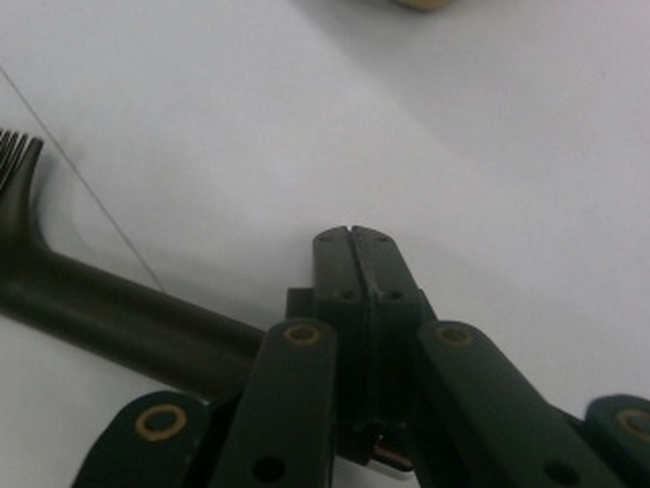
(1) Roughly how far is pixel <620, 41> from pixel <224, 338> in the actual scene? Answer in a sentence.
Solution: From pixel <620, 41> to pixel <224, 338> it is 12.9 cm.
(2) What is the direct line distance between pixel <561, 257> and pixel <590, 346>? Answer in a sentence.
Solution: The direct distance between pixel <561, 257> and pixel <590, 346> works out to 2.3 cm.
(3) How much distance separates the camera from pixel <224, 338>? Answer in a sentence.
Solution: The distance from the camera to pixel <224, 338> is 8.6 cm.
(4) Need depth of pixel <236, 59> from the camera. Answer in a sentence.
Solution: From the viewpoint of this photo, pixel <236, 59> is 12.4 cm away.
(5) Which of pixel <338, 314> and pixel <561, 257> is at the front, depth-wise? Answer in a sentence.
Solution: Of pixel <338, 314> and pixel <561, 257>, the lower depth value goes to pixel <338, 314>.
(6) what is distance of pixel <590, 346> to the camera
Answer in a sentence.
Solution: The camera's distance to pixel <590, 346> comes out to 10.9 cm.
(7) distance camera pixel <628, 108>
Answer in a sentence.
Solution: The z-distance from the camera to pixel <628, 108> is 11.9 cm.
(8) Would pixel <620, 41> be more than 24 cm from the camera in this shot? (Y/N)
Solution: N
